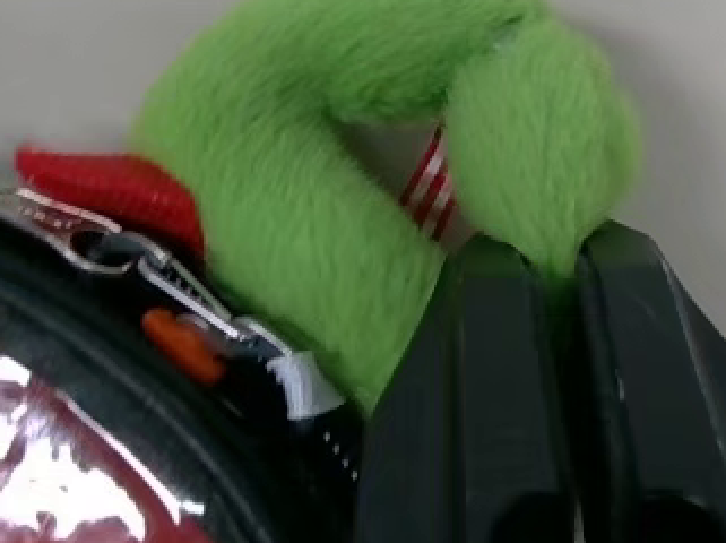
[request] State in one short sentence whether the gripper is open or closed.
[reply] The gripper's jaws are nearly closed, with only a narrow gap between them.
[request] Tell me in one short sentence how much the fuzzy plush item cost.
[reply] The photo doesn't show what it cost, so I can't tell.
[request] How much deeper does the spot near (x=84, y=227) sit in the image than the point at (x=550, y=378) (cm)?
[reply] 3.0cm
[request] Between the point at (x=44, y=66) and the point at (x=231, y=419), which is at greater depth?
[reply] the point at (x=44, y=66)
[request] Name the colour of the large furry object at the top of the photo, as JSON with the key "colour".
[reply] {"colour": "green"}
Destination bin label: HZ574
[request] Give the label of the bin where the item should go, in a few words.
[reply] Bin HZ574
